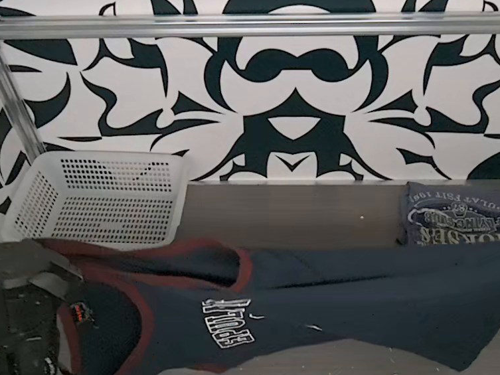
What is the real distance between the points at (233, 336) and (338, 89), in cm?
58.9
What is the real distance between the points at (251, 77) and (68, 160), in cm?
46.3
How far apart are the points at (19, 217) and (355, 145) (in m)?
0.764
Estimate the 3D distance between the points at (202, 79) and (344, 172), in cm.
42.5
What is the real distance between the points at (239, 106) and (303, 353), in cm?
55.4
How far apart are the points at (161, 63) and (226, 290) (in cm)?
64.2
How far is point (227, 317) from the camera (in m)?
0.769
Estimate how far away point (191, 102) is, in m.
1.107
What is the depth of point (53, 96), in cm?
109.6
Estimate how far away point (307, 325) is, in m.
0.694
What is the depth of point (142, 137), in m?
1.191
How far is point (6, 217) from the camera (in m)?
1.039
